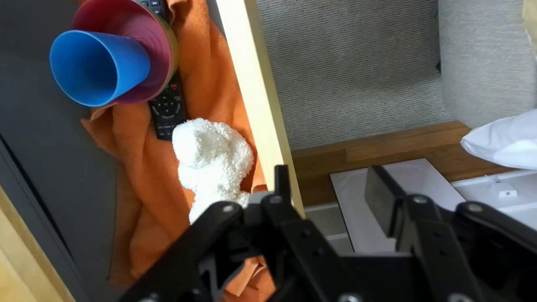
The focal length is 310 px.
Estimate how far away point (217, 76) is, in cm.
43.5
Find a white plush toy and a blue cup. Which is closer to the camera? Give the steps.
White plush toy: pixel (214, 159), depth ≈ 40.2 cm
Blue cup: pixel (97, 67), depth ≈ 36.4 cm
Compare the depths: 36.4 < 40.2
Closer: blue cup
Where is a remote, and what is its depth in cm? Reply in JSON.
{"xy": [168, 111], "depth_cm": 43.2}
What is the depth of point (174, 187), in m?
0.48
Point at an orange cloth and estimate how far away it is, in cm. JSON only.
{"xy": [159, 176], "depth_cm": 47.9}
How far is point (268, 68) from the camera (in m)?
0.31
